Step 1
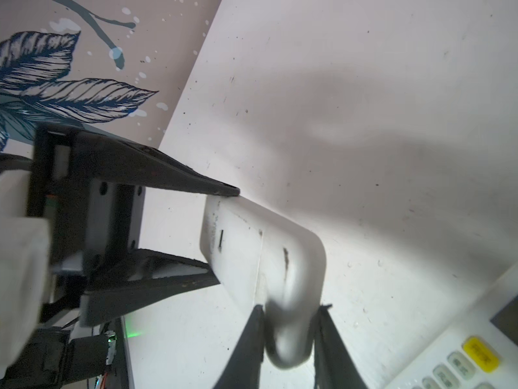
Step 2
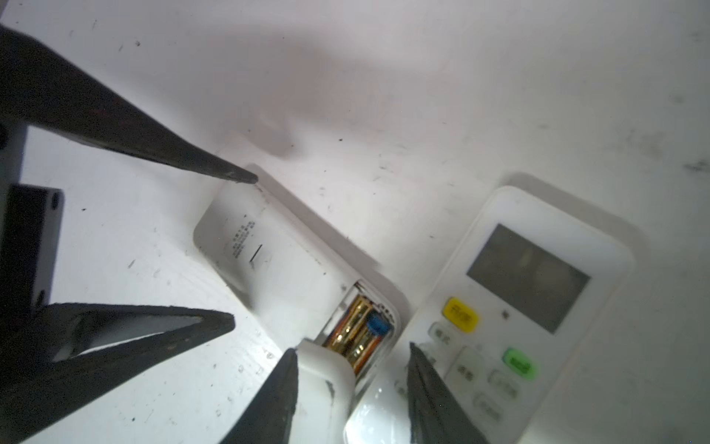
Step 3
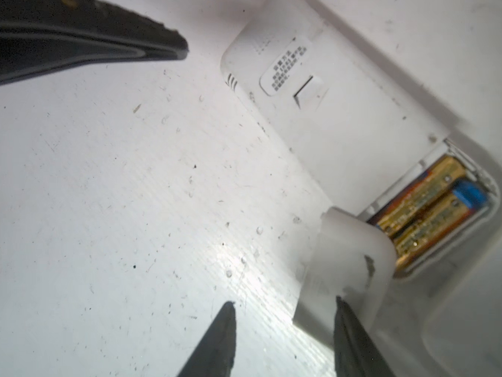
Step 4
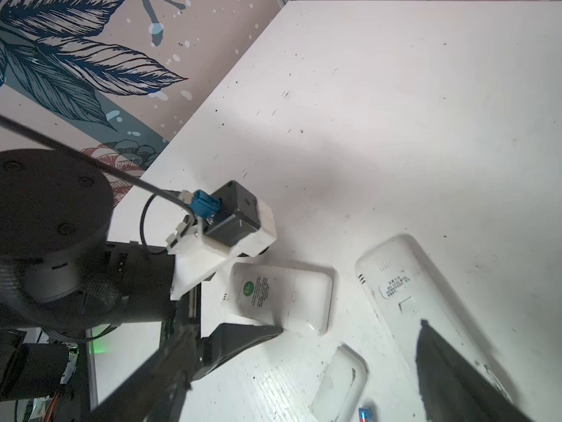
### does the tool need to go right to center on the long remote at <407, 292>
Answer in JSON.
{"value": true}

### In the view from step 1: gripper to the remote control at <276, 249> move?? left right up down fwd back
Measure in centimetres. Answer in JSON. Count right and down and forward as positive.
{"right_cm": -0.5, "down_cm": -2.5, "forward_cm": 1.1}

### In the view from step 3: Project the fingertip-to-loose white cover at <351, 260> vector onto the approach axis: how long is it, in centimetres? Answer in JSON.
{"value_cm": 0.7}

